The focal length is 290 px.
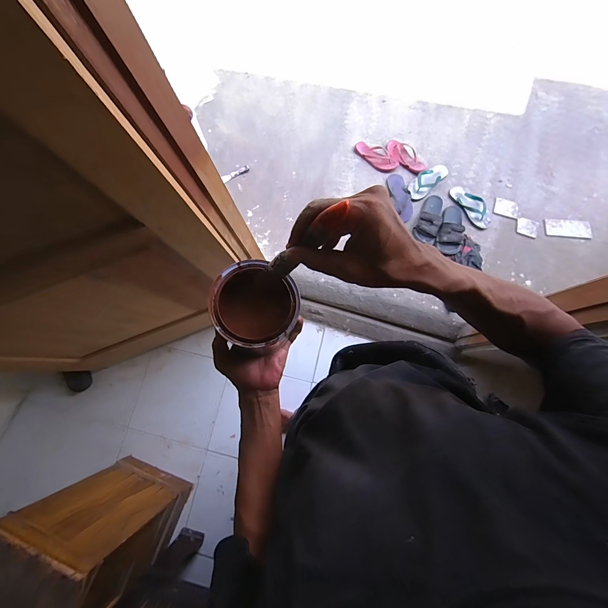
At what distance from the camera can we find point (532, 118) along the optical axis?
144.6 cm

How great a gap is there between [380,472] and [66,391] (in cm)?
163.2

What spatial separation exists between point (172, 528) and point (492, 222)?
1.878 metres

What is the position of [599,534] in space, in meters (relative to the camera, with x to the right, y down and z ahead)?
(0.166, 0.130, 0.166)

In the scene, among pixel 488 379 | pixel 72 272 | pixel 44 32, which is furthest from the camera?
pixel 488 379

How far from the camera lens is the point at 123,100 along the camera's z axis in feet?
1.330

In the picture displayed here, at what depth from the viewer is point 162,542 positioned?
3.786 ft

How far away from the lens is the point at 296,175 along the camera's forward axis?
4.794 ft

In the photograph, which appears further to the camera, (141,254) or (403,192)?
(403,192)

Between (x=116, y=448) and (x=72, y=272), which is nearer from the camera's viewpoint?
(x=72, y=272)

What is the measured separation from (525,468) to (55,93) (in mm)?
571

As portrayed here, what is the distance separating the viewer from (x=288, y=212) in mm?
1411

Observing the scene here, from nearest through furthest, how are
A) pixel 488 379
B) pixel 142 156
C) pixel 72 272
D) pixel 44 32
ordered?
1. pixel 44 32
2. pixel 142 156
3. pixel 72 272
4. pixel 488 379

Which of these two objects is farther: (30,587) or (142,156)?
(30,587)

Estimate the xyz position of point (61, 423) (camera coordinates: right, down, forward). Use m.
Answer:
(-1.109, 0.545, 1.342)

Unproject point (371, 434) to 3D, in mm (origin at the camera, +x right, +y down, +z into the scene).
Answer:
(74, 143, 323)

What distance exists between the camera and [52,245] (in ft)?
1.938

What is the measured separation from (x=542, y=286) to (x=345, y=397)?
1.292 meters

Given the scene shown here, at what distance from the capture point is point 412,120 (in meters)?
1.495

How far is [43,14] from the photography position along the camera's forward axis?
0.284 meters

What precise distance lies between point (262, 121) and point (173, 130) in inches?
48.88

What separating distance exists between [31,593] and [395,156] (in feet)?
6.376

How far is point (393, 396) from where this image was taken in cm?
37.0
